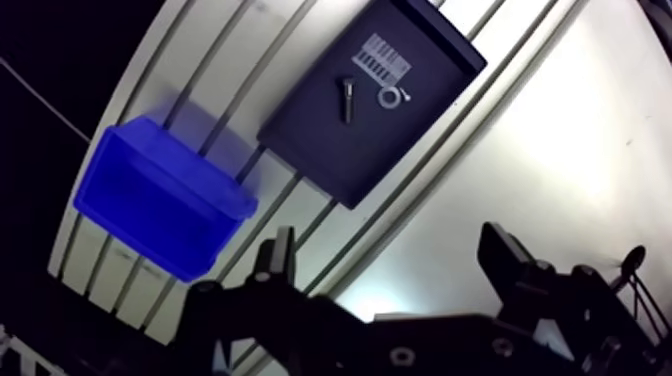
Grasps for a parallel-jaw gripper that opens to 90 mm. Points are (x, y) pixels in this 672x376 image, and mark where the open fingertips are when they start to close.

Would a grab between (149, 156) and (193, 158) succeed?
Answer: No

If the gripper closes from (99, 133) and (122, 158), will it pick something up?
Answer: Yes

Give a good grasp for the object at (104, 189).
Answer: [[159, 174], [184, 138]]

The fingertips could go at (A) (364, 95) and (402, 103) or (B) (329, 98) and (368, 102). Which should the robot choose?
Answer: B

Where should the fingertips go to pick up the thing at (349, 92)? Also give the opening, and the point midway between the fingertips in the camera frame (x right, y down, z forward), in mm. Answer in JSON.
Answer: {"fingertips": [[332, 101], [364, 100]], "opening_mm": 31, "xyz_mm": [27, -90, 373]}

